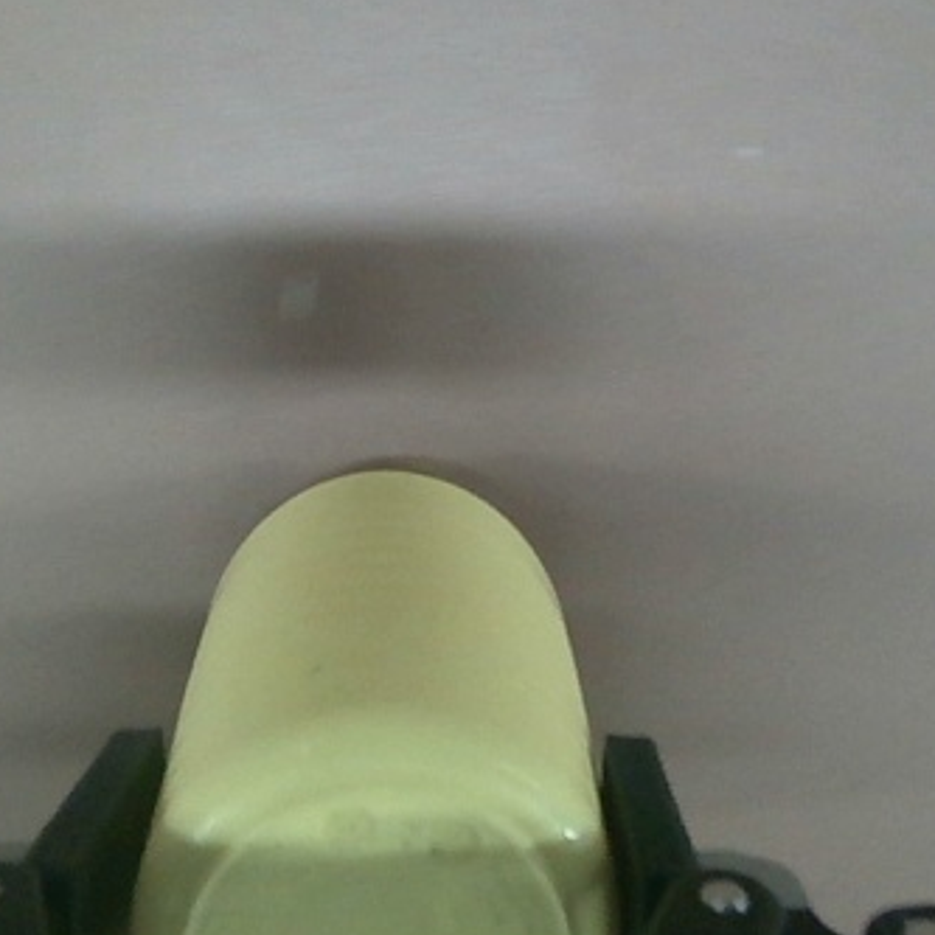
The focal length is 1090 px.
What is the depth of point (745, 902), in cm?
11.1
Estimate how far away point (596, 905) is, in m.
0.124
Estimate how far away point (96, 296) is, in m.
0.208
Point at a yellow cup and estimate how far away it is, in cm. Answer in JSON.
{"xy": [377, 880], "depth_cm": 11.9}
